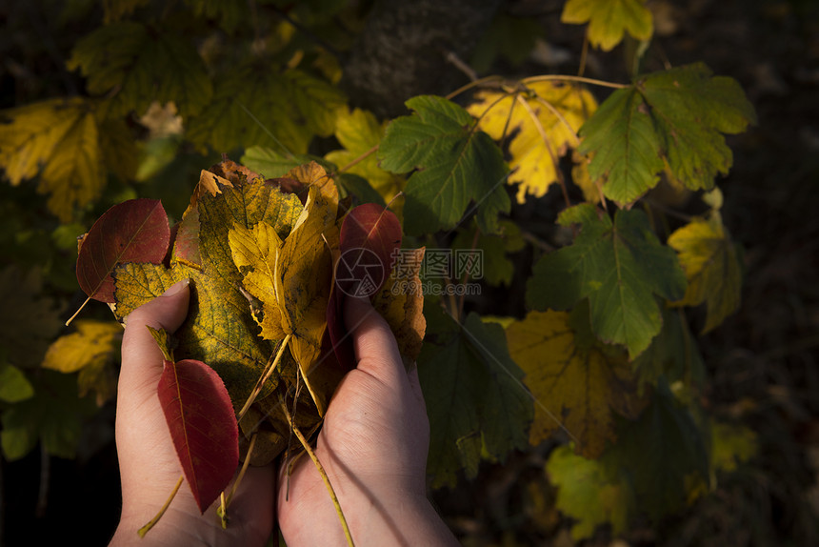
How far from the camera would you say the red leaf located at [361, 268] is? I need it in cm. Answer in a sentence.
Answer: The camera is 32.0 centimetres from the red leaf located at [361, 268].
I want to know how far the green leaf located at [469, 396] is from the camera. I need it in cm. Tell me briefly.
Answer: Roughly 40.1 centimetres.
what is distance of the yellow maple leaf located at [309, 271] to the camera
I need it in cm. Answer in a sentence.
Answer: The yellow maple leaf located at [309, 271] sits about 29.9 centimetres away.
Please report how much more distance separates the camera from the spot at [469, 159] than from the spot at [146, 335]. I need it in cm. Tell me briefly.
Answer: Looks like 10.0 centimetres.
How far off is the spot at [424, 109] from whoever took this picture? I need it in cm. Tell me briefly.
Answer: About 40.5 centimetres from the camera.
i need the depth for the spot at [251, 358]
I need it in cm. Tell me briefly.
Answer: Roughly 31.0 centimetres from the viewpoint.
need distance the yellow maple leaf located at [309, 271] to the red leaf located at [361, 268]
I need it in cm. Answer in a sentence.
Answer: That's roughly 3.2 centimetres.
